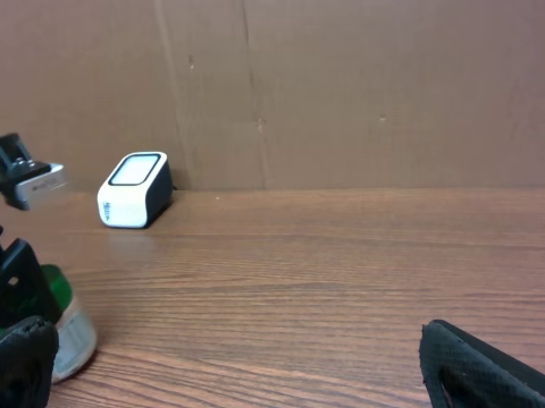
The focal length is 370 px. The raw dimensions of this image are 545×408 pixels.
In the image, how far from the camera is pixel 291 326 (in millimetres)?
355

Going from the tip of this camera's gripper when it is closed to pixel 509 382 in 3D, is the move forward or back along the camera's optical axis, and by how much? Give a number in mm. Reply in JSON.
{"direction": "back", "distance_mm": 28}

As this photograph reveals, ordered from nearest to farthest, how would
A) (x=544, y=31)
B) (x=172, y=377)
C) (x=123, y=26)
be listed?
(x=172, y=377)
(x=544, y=31)
(x=123, y=26)

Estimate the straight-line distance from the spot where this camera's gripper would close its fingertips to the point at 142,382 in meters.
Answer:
0.27

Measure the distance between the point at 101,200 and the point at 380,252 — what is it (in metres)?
0.42

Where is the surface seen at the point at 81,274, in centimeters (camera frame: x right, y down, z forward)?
(-25.2, 9.3, 46.6)

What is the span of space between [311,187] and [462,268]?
0.29 meters

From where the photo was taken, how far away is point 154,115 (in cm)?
64.9

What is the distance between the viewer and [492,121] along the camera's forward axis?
1.777ft

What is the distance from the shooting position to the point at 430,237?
0.47 metres

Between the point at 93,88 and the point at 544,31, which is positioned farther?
the point at 93,88

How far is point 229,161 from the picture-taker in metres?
0.66

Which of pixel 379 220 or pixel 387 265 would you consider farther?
pixel 379 220

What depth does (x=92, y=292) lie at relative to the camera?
42.8cm

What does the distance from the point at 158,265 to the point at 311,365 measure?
245mm

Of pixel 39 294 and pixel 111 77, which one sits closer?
pixel 39 294

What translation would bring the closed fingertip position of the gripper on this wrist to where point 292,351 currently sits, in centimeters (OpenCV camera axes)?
(2.4, 9.6, 23.2)

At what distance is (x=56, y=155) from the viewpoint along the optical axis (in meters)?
0.74

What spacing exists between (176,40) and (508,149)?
1.734 ft

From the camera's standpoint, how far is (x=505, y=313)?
348 mm

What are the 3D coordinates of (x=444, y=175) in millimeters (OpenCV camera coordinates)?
(265, -45, 588)

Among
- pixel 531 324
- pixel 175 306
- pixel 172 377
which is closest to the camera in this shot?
pixel 172 377

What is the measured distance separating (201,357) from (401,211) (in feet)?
1.15

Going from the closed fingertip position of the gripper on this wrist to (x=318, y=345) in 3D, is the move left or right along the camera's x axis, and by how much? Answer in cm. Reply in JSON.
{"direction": "right", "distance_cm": 4.8}

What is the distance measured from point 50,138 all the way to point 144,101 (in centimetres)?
25.2

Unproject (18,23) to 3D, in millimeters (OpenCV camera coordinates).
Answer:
(-463, -331, 632)

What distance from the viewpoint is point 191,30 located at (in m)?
0.57
